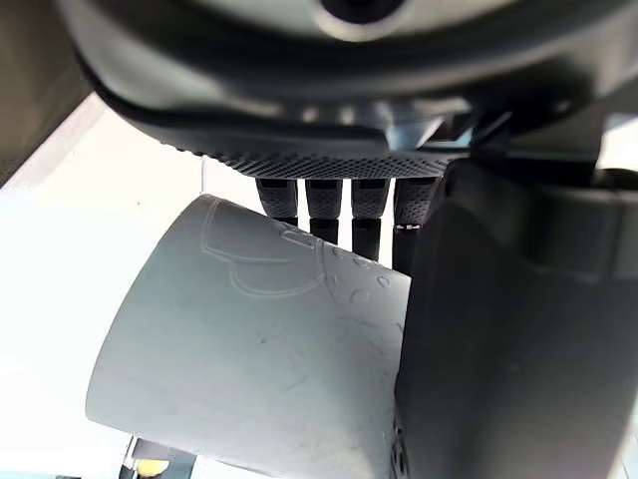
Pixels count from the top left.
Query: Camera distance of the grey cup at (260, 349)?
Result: 6.6 centimeters
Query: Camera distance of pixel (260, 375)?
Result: 6.5 centimeters
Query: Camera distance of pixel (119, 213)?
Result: 31.9 centimeters
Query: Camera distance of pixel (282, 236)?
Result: 8.1 centimeters
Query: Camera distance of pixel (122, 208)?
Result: 32.6 centimeters
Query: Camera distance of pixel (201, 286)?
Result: 6.8 centimeters
